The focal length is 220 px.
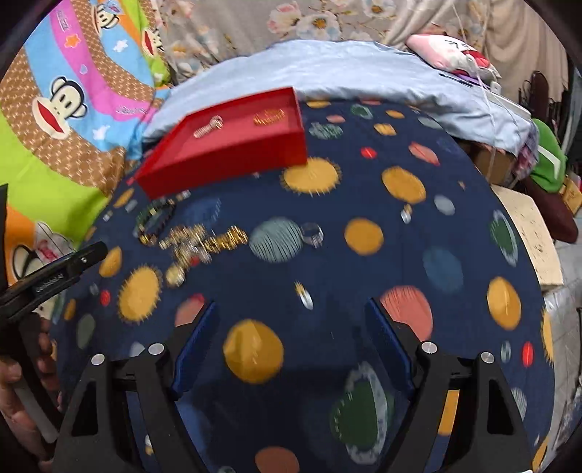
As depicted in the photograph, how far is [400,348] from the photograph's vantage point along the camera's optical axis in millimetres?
73

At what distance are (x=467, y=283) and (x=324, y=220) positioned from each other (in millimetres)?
149

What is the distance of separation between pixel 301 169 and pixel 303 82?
0.322 metres

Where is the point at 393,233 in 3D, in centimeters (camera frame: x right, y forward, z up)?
(9.3, 19.3, 1.1)

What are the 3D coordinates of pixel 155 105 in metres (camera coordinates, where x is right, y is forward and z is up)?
(-0.459, 0.542, 0.467)

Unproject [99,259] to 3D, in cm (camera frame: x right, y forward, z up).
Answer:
(-18.7, 15.8, -1.4)

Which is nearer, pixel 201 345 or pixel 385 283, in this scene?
pixel 201 345

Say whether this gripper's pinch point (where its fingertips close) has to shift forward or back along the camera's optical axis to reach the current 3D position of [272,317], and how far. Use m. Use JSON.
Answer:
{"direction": "forward", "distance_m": 0.038}

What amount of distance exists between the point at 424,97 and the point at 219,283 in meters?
0.546

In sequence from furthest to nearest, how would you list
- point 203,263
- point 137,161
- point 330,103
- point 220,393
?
point 137,161 > point 330,103 > point 203,263 > point 220,393

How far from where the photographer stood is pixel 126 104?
1.543ft

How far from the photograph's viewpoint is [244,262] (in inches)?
7.93

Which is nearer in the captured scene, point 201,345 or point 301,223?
point 201,345

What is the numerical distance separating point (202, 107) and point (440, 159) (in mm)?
510

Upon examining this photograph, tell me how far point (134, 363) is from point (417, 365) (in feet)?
0.351

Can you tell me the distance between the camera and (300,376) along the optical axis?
0.450ft

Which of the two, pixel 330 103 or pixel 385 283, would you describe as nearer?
pixel 385 283

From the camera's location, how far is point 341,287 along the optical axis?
17.2 cm

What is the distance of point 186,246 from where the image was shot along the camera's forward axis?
0.739ft

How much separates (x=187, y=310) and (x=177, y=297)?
0.020 m

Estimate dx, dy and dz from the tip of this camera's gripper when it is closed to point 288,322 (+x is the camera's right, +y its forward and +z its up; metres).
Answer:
(-0.004, 0.033, -0.022)

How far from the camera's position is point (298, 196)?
0.240 m

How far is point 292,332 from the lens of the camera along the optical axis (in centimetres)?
15.7

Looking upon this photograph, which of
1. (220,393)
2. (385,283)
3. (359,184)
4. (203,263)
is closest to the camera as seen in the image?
(220,393)

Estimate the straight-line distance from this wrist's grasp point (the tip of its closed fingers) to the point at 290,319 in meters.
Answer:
0.040

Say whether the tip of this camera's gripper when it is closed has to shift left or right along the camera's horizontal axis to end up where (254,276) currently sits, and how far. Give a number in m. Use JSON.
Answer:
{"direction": "left", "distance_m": 0.033}

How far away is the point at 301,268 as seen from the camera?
18.8 cm
